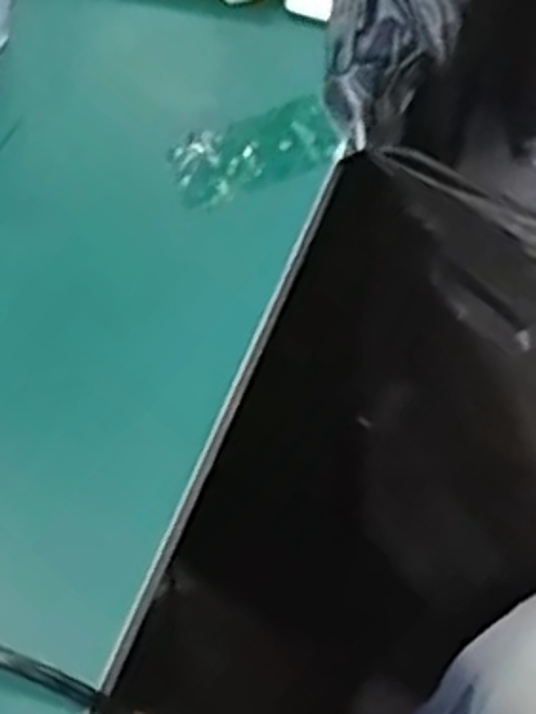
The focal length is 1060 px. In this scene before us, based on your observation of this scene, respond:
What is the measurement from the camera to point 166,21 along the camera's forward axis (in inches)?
20.50

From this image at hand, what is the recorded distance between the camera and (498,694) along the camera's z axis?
0.557m

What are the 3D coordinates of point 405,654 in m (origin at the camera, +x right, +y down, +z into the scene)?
(0.102, 0.225, 0.804)

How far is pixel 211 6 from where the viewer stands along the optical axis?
52.6cm

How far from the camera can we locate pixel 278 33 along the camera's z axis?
20.48 inches

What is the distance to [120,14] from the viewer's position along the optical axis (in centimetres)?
52.0

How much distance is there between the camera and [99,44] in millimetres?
517

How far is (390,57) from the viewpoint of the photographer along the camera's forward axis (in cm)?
51.3

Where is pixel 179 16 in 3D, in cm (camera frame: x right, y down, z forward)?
(-4.4, -16.4, 52.1)

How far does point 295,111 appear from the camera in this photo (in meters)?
0.495

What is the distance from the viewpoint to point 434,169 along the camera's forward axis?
0.500 meters
